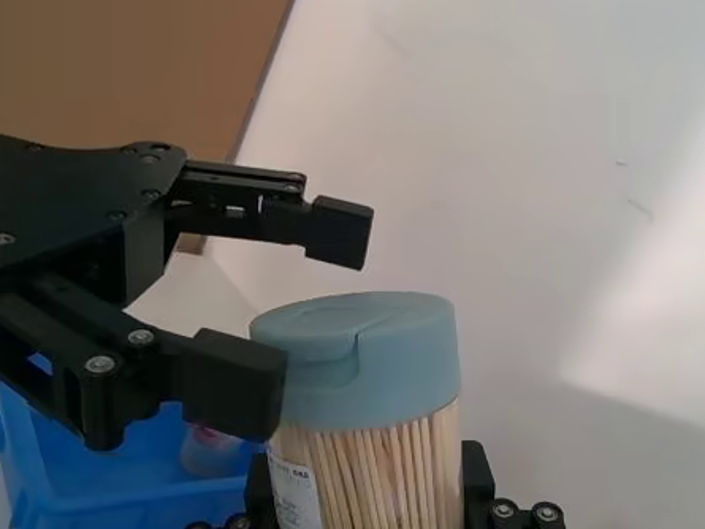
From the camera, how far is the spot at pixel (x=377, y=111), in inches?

28.4 inches

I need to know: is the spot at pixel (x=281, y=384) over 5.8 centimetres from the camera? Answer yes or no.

yes

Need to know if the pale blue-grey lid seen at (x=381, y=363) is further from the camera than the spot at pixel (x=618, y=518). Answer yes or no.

no

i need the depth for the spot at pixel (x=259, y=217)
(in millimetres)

193 millimetres

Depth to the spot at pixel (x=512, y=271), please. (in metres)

0.551 metres

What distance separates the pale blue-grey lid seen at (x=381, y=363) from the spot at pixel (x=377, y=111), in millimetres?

629 millimetres

